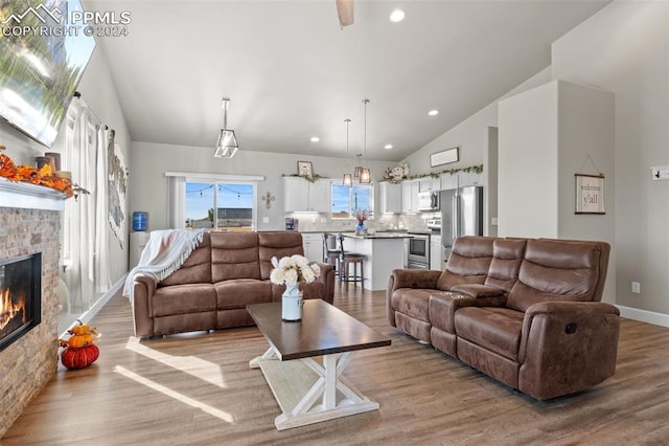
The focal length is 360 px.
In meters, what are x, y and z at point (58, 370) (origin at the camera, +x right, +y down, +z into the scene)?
(-2.10, 1.12, 2.76)

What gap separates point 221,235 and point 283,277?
7.03 feet

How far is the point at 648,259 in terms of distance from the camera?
14.4 feet

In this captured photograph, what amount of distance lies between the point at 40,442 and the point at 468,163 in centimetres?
747

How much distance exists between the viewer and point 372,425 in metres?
2.06

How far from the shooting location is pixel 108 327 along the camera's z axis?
388cm

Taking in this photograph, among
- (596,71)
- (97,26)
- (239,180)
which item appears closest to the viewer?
(97,26)

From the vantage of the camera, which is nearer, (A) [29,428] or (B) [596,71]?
(A) [29,428]

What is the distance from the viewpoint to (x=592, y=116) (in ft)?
15.1

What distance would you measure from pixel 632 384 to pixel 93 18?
570 centimetres

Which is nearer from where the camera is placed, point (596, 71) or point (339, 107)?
point (596, 71)

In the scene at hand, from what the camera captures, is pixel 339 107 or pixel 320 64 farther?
pixel 339 107

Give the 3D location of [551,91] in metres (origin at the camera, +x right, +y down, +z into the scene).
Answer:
(2.66, -1.61, 4.46)

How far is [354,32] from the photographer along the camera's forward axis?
477 centimetres

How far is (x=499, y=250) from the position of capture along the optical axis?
3.48m

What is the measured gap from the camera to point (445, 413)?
7.19 ft

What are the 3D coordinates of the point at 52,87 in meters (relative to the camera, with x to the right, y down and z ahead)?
(-2.02, -0.97, 2.61)

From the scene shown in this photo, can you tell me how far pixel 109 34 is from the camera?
13.9 ft

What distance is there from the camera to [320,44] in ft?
16.2

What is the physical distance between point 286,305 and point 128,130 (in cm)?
614

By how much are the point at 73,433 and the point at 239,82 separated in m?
4.95

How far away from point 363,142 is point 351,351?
6777 mm

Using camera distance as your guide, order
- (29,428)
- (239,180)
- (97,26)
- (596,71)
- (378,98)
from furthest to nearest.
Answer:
(239,180) > (378,98) > (596,71) > (97,26) > (29,428)
